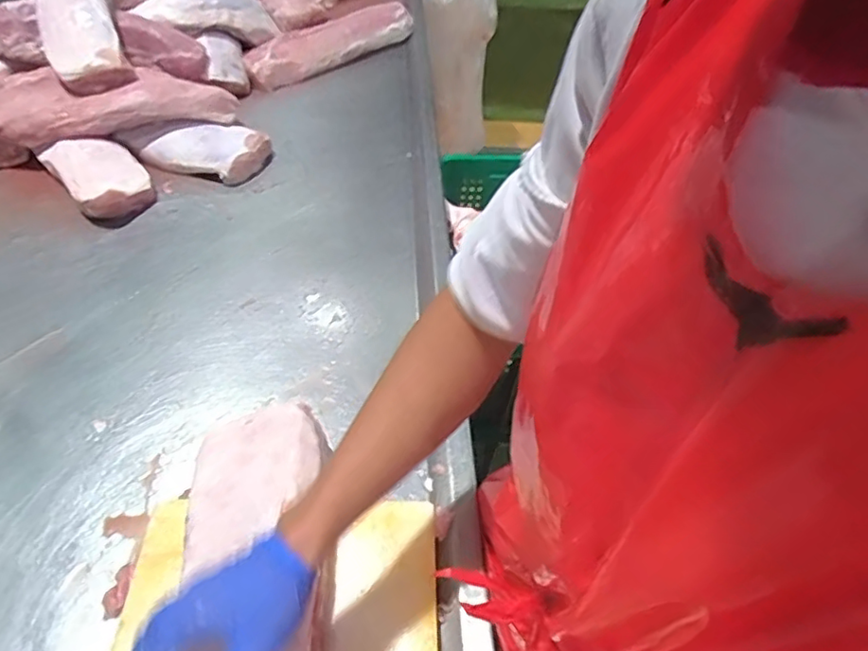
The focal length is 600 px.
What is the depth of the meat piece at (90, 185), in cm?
105.7
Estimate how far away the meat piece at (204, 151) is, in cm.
110.9
